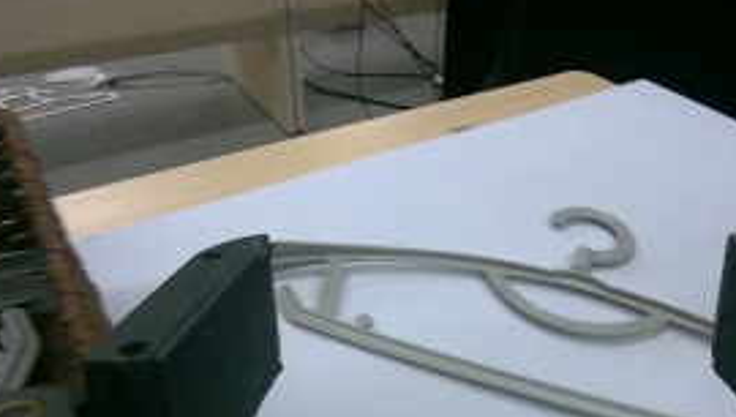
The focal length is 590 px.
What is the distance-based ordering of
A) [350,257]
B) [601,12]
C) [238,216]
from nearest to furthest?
[350,257], [238,216], [601,12]

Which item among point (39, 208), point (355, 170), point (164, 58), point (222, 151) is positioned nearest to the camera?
point (39, 208)

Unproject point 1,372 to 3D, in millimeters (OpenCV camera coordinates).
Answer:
(-172, 78, 302)

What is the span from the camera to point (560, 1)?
1.345 metres

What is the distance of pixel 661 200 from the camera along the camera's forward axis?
1.500 feet

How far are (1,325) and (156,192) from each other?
0.595ft

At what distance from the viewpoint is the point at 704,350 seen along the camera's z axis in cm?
32.7

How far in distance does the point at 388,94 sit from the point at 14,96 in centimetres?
118.8

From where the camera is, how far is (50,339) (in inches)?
13.64

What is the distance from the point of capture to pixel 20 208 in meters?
0.339

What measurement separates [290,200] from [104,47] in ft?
4.038

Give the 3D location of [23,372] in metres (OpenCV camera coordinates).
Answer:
(-0.167, 0.080, 0.311)

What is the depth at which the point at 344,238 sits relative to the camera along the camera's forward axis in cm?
42.1

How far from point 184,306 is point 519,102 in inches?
23.71

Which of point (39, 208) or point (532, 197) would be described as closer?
point (39, 208)

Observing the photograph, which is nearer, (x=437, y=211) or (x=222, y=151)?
(x=437, y=211)

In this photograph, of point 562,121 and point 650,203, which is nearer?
point 650,203

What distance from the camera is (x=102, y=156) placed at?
5.757 feet

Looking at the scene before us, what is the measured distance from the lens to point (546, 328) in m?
0.345

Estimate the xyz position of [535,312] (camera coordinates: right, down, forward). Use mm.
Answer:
(103, 63, 350)

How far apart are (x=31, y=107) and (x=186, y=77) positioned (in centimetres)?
47.5

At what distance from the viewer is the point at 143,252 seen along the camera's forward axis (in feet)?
1.350

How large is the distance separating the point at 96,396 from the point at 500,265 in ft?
1.103
